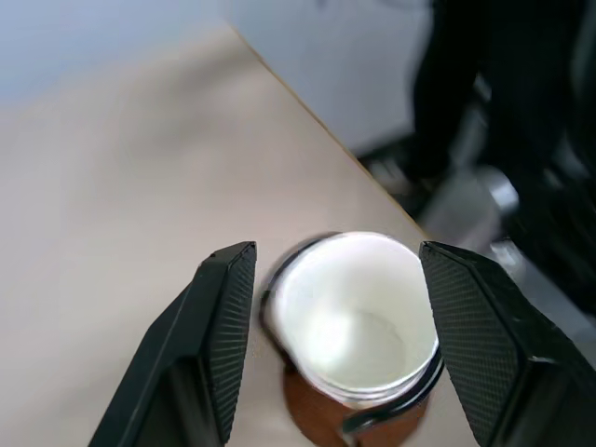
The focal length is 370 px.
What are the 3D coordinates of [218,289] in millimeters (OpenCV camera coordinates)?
(-16, 13, 72)

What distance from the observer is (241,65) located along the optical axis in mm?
489

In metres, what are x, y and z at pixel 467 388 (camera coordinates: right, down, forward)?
(0.035, 0.034, 0.075)

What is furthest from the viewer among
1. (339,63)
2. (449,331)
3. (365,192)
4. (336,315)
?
(339,63)

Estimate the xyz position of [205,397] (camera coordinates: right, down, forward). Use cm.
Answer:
(-1.6, 3.0, 6.3)

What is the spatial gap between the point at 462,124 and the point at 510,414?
949mm

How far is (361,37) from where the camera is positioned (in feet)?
2.79

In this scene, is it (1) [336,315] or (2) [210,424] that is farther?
(1) [336,315]

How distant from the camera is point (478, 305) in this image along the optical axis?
71 millimetres

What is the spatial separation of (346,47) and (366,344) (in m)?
0.78

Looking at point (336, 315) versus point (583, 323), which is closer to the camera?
point (336, 315)

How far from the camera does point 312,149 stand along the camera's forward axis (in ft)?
1.29

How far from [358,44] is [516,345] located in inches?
36.07

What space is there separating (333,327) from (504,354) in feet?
0.65

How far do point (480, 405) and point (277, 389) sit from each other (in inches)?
8.59

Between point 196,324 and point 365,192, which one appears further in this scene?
point 365,192

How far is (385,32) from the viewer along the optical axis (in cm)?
86.2

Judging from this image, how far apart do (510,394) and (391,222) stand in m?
0.28

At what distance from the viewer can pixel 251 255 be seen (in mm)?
99

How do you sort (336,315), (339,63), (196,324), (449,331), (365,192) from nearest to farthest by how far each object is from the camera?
1. (196,324)
2. (449,331)
3. (336,315)
4. (365,192)
5. (339,63)

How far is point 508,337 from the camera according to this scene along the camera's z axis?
6.2 cm

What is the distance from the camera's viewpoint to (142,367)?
0.198ft

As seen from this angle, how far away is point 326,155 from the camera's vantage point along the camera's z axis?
387 millimetres
